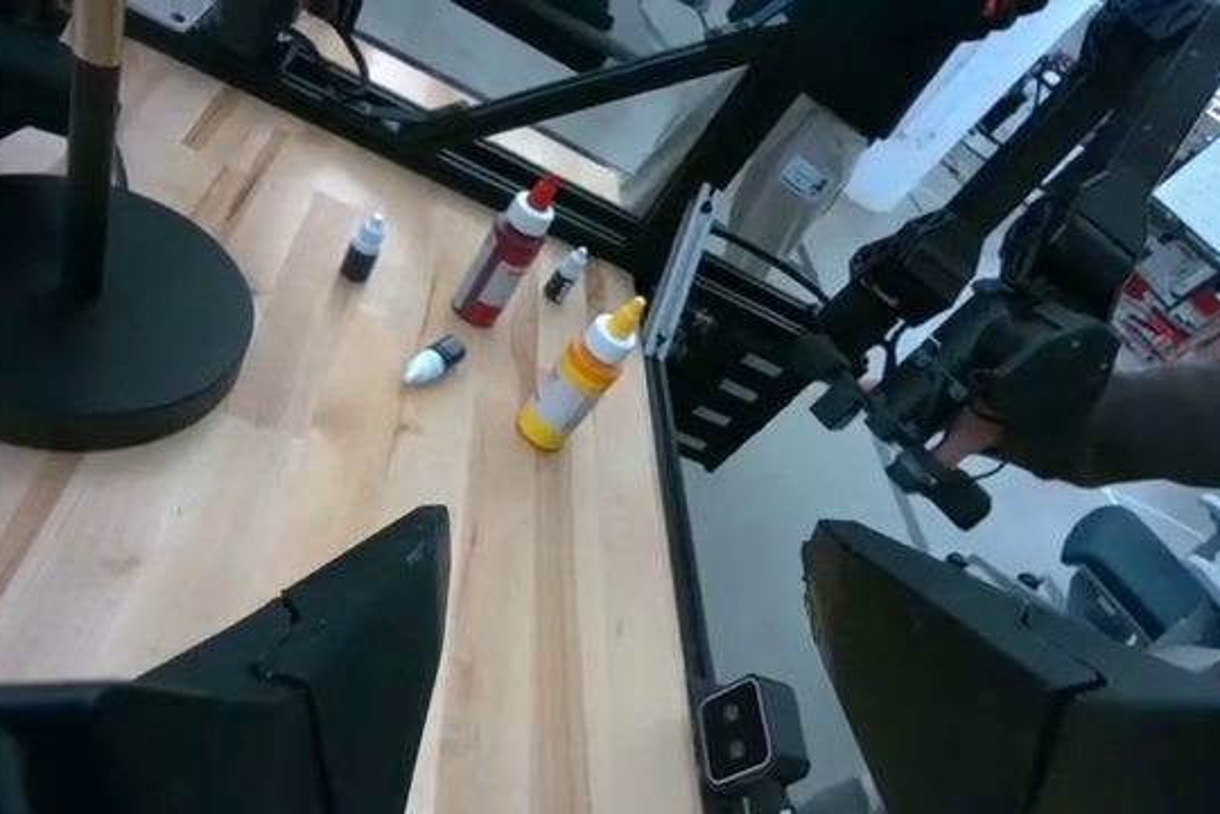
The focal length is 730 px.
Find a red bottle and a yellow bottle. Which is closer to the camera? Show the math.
Red bottle: pixel (509, 249), depth: about 46.9 cm
Yellow bottle: pixel (586, 371), depth: about 42.5 cm
Compare the depths: 42.5 < 46.9
Closer to the camera: yellow bottle
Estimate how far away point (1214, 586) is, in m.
1.74
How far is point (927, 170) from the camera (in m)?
4.04
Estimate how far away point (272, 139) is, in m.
0.53
